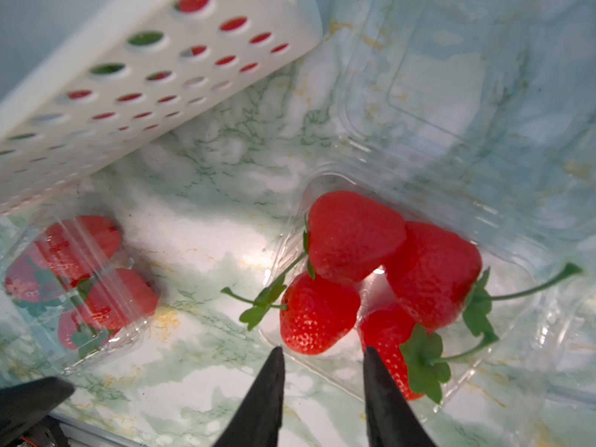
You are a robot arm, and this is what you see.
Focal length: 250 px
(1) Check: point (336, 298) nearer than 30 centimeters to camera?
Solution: Yes
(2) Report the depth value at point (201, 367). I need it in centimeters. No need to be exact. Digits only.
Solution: 20
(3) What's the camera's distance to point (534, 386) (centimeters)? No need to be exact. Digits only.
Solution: 13
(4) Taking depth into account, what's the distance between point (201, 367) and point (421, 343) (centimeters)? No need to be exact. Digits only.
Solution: 17
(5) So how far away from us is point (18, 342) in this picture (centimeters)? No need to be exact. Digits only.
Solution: 25
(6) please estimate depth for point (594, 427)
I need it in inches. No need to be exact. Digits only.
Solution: 5
